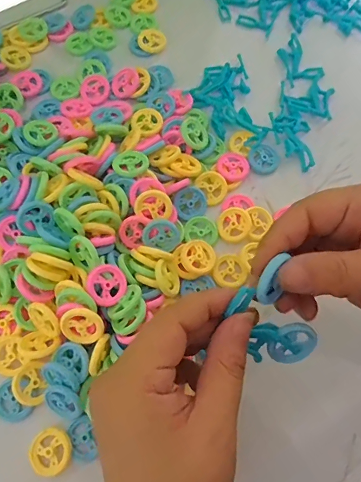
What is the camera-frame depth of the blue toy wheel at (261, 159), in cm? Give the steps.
Opposite edges: (263, 143), (263, 175)
Real span across the view ≈ 3.0 cm
Span in the image = 175 - 143 = 32 px
Focal length ≈ 380 px
Distance = focal length × real span / span in the image = 380 × 3.0 / 32 = 35.6 cm
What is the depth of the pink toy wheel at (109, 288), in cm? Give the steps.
Opposite edges: (106, 264), (106, 307)
Real span across the view ≈ 3.2 cm
Span in the image = 307 - 264 = 43 px
Distance = focal length × real span / span in the image = 380 × 3.2 / 43 = 28.3 cm
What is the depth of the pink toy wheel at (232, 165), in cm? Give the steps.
Opposite edges: (215, 167), (249, 167)
Real span across the view ≈ 3.1 cm
Span in the image = 249 - 215 = 34 px
Distance = focal length × real span / span in the image = 380 × 3.1 / 34 = 34.6 cm
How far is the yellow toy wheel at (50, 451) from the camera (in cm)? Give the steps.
Opposite edges: (50, 427), (50, 477)
Real span across the view ≈ 3.5 cm
Span in the image = 477 - 427 = 50 px
Distance = focal length × real span / span in the image = 380 × 3.5 / 50 = 26.6 cm
